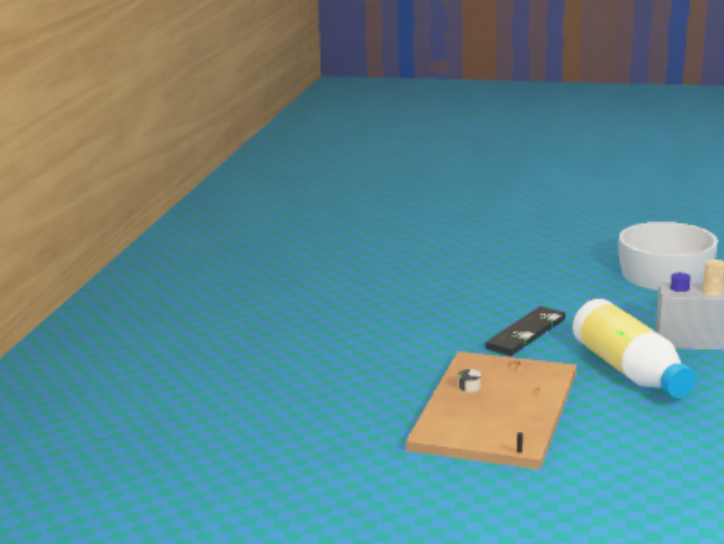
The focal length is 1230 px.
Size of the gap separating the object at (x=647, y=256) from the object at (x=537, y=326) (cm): 12.4 cm
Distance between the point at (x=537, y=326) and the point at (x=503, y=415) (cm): 20.0 cm
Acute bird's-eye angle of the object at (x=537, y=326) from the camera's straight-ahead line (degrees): 38 deg
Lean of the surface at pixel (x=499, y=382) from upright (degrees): 89 deg
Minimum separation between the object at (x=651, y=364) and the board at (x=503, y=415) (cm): 2.8 cm
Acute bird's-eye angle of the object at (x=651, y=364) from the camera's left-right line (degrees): 68 deg
